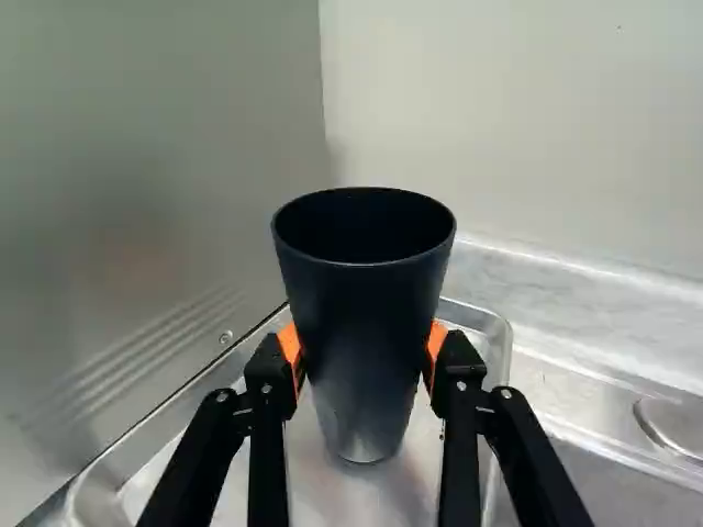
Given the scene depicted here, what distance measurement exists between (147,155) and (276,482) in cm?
18.0

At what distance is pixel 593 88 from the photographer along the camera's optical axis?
0.221 meters

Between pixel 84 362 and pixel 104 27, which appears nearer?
pixel 104 27

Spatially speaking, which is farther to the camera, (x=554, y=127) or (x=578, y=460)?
(x=554, y=127)

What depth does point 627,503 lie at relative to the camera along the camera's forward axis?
7.25 inches

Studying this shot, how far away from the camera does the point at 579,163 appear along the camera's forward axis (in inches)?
9.81

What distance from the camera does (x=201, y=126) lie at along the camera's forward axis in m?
0.173

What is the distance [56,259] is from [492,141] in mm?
351

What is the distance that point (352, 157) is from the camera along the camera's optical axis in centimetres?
35.6

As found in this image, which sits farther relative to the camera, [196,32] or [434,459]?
[434,459]

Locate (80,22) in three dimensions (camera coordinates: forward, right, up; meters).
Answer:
(0.111, -0.128, 0.115)

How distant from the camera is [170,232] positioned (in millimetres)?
174

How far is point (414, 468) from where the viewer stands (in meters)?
0.188

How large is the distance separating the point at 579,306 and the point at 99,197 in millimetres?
409

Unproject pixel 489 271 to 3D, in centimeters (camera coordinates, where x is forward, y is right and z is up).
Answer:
(31.3, 15.3, 0.3)

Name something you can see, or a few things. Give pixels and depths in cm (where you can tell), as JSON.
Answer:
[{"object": "dark cup", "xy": [361, 301]}, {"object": "tray", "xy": [483, 329], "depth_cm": 30.0}]

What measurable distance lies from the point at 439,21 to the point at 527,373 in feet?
1.174

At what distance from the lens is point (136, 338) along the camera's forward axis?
0.174 m
